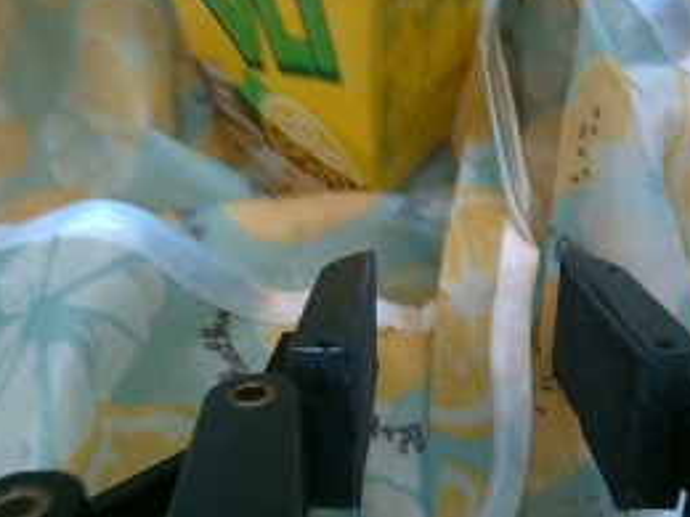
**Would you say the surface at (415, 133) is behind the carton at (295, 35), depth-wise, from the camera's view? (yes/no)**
Yes

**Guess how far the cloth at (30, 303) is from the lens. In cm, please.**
About 12.8 cm from the camera.

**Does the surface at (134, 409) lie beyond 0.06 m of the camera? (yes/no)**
Yes

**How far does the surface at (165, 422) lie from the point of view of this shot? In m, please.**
The surface at (165, 422) sits about 0.118 m away.

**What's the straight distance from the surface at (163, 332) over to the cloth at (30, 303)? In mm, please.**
Somewhere around 29 mm.

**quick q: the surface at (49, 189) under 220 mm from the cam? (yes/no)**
Yes

